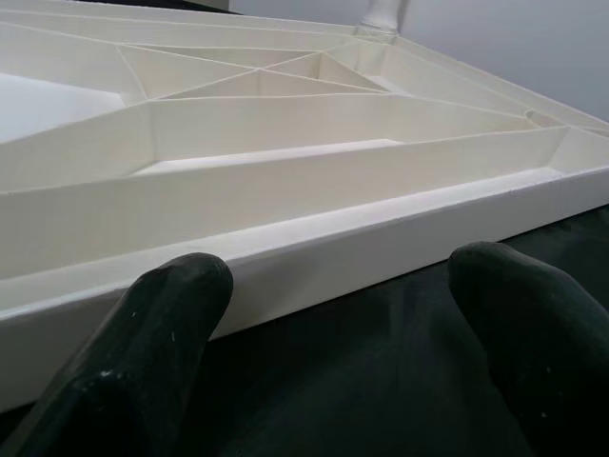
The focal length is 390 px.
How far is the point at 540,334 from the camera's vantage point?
0.219 ft

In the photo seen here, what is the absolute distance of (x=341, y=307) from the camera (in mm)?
138

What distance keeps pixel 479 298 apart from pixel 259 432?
0.217 ft

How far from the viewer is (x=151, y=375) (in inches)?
2.36

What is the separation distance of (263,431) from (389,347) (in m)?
0.052

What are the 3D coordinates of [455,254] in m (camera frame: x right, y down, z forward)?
(0.040, 0.008, 0.101)

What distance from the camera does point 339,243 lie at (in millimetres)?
114

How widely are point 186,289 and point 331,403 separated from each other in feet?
0.218

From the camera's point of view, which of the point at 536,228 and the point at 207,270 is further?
the point at 536,228

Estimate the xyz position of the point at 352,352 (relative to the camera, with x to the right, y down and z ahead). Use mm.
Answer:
(16, 43, 129)

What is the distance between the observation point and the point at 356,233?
118mm

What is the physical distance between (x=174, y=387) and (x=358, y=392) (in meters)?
0.071

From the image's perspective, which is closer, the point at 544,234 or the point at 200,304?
the point at 200,304

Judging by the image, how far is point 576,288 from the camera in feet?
0.231

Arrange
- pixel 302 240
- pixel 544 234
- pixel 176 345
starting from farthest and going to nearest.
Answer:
pixel 544 234 → pixel 302 240 → pixel 176 345

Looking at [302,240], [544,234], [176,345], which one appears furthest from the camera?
[544,234]

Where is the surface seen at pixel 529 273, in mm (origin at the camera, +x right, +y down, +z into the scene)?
(44, 10, 74)

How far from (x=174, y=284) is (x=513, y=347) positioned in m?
0.066

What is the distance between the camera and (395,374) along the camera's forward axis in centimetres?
12.6

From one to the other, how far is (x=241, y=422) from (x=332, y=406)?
0.029 metres

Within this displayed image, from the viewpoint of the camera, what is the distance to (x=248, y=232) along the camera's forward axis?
143mm

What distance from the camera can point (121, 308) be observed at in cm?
6.6

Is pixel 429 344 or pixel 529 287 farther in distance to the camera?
pixel 429 344
